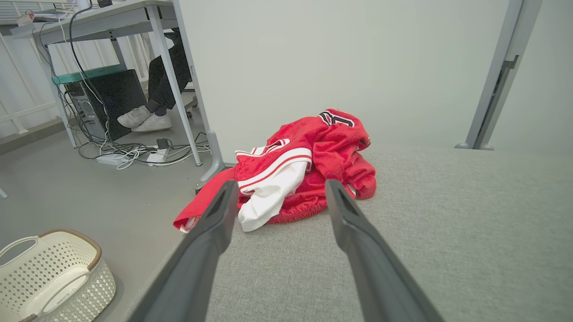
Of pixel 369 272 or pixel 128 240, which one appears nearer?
pixel 369 272

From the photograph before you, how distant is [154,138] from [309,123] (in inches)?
73.31

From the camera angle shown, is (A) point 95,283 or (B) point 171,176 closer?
(A) point 95,283

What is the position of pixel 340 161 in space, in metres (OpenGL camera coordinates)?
(0.067, 0.012, -0.271)

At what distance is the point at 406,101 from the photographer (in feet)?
2.316

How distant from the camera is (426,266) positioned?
8.29 inches

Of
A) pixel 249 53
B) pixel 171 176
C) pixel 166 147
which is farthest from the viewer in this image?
pixel 166 147

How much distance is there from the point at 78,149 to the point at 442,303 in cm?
254.8

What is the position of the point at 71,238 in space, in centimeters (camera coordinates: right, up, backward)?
(-63.5, -20.1, -61.8)

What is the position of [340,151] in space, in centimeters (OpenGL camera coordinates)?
(7.3, 2.6, -29.5)

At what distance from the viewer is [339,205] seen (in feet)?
0.288

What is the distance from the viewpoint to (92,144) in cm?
186.2

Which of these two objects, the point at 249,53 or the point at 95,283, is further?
the point at 249,53

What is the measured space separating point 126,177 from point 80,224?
1.324ft

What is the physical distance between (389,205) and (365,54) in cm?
57.5

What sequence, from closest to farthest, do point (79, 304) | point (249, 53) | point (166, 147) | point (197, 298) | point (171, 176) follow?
1. point (197, 298)
2. point (79, 304)
3. point (249, 53)
4. point (171, 176)
5. point (166, 147)

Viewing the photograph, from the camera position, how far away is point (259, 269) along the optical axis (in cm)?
23.3

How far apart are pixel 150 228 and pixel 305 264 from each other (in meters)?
0.994

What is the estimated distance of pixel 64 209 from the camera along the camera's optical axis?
113.2 cm

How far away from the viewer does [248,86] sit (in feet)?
2.797

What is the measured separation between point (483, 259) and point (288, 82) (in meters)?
0.742

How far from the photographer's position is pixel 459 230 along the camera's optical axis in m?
0.241

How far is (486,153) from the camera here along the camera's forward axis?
1.297ft
